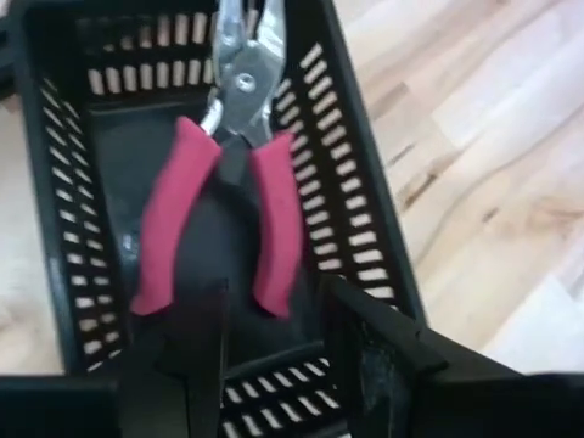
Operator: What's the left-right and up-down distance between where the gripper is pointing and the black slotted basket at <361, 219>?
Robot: 36 millimetres to the right, then 4 millimetres up.
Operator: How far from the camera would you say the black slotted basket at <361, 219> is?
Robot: 153 millimetres.
